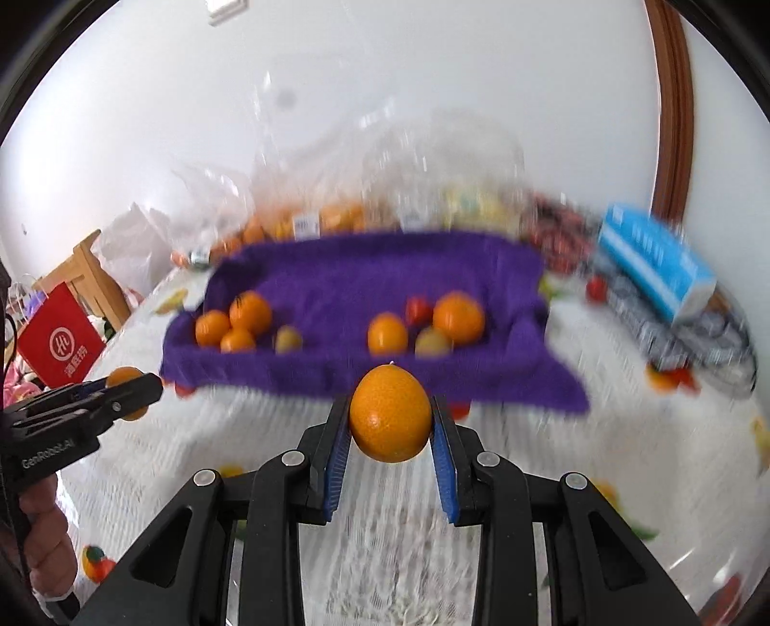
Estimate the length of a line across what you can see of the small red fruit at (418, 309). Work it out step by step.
Physical size ~ 2.6 cm
Opposite edges: (418, 296), (418, 326)
Apparent size = 326 - 296 = 30 px
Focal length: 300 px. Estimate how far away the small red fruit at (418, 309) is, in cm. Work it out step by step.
Distance = focal length * physical size / apparent size = 300 * 2.6 / 30 = 26.0 cm
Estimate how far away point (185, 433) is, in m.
0.200
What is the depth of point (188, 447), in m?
0.190
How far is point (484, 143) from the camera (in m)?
0.246
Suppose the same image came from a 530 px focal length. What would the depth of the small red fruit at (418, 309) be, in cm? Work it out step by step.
Distance = focal length * physical size / apparent size = 530 * 2.6 / 30 = 45.9 cm
